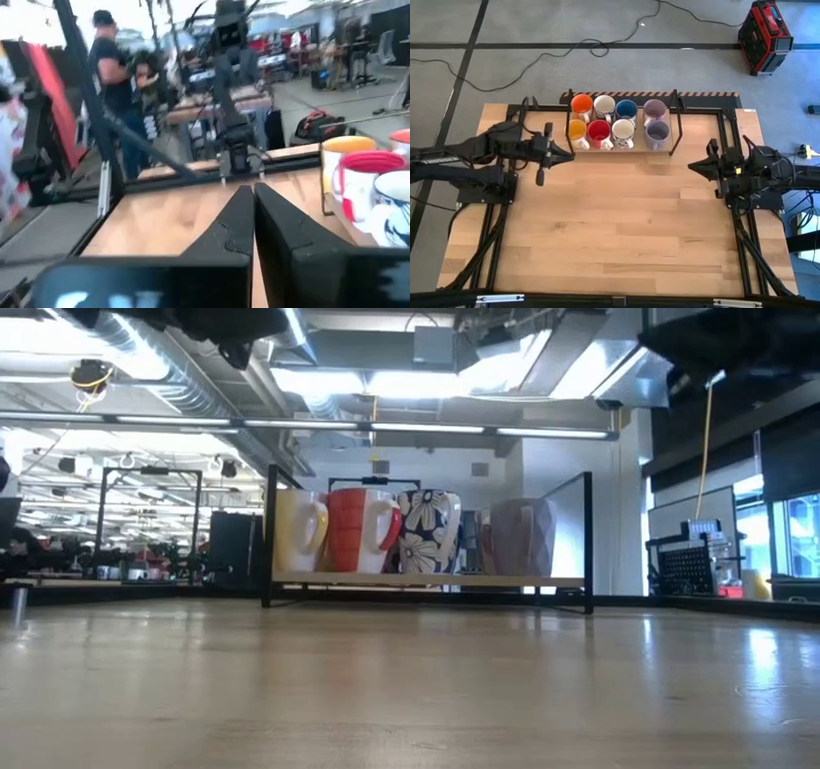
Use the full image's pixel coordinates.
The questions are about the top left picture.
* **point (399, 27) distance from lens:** 13.7 feet
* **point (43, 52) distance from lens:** 11.1 feet
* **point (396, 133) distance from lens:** 1.5 feet
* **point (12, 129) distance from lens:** 9.1 feet
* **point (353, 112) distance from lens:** 11.6 feet
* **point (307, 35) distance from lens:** 15.0 feet
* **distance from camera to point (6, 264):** 7.1 feet
